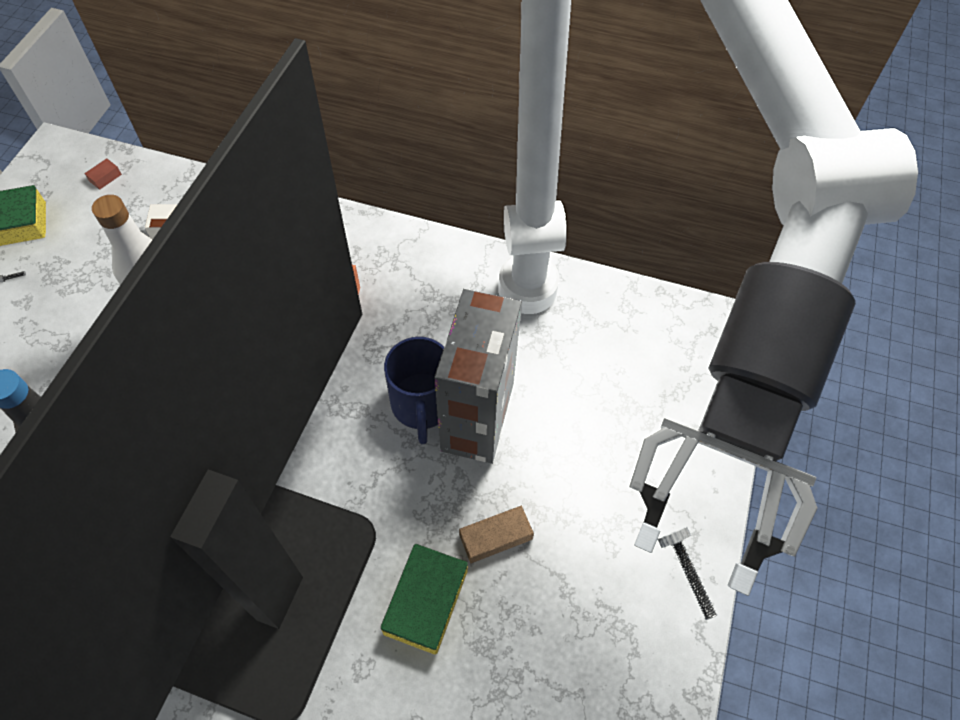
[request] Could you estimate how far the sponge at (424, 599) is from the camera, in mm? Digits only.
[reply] 801
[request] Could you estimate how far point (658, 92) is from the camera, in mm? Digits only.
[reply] 993
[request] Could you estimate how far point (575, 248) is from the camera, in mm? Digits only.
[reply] 1293
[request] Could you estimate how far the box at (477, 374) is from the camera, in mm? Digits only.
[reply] 764
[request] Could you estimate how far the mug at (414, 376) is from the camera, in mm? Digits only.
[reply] 958
